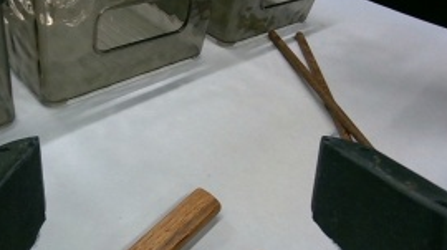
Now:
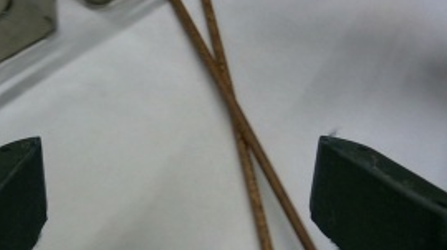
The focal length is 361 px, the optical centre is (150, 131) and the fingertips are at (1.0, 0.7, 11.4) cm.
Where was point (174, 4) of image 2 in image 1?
[282, 50]
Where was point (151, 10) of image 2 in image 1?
[265, 52]
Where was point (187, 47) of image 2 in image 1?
[295, 76]
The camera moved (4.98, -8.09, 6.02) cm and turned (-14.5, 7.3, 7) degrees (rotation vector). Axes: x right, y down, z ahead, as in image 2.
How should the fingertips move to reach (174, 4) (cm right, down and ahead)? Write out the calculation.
Same point in image 1: (282, 50)
Lens distortion: small
Without the rotation = (282, 50) rotated by (14.5, -7.3, -7) degrees = (225, -63)
Shift in y = -63 − 4 = -67 px
Pixels from centre = -63 − 131 = -194 px
Depth = (focal length × move down − pixels from centre × move ahead) / shift = (361 × (-8.09) − (-194) × 6.02) / (-67) = (-2920.49 − (-1167.88)) / (-67) = -1752.61 / (-67) = 26.2 cm
Right of the camera = (x − centre x) × depth / focal length = (174 − 150) × 26.2 / 361 = 1.7 cm
Down from the camera = (y − centre y) × depth / focal length = (4 − 131) × 26.2 / 361 = -9.2 cm
Offset = (right, down, depth) − fingertips = (1.7, -9.2, 26.2) − (1.0, 0.7, 11.4) = (0.7, -9.9, 14.8) cm
If I closed now, would that point be between the fingertips? no
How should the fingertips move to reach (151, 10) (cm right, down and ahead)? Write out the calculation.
Same point in image 1: (265, 52)
Lens distortion: small
Without the rotation = (265, 52) rotated by (14.5, -7.3, -7) degrees = (208, -59)
Shift in y = -59 − 10 = -69 px
Pixels from centre = -59 − 131 = -190 px
Depth = (focal length × move down − pixels from centre × move ahead) / shift = (361 × (-8.09) − (-190) × 6.02) / (-69) = (-2920.49 − (-1143.8)) / (-69) = -1776.69 / (-69) = 25.7 cm
Right of the camera = (x − centre x) × depth / focal length = (151 − 150) × 25.7 / 361 = 0.1 cm
Down from the camera = (y − centre y) × depth / focal length = (10 − 131) × 25.7 / 361 = -8.6 cm
Offset = (right, down, depth) − fingertips = (0.1, -8.6, 25.7) − (1.0, 0.7, 11.4) = (-0.9, -9.3, 14.3) cm
If I closed now, would that point be between the fingertips? no
